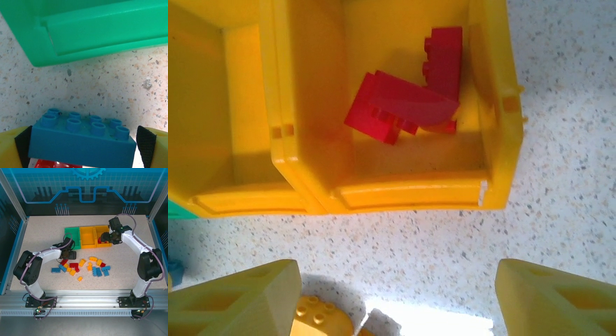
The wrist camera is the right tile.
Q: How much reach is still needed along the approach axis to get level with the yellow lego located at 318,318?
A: Close to 2.8 inches.
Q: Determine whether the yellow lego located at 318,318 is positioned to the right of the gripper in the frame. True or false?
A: False
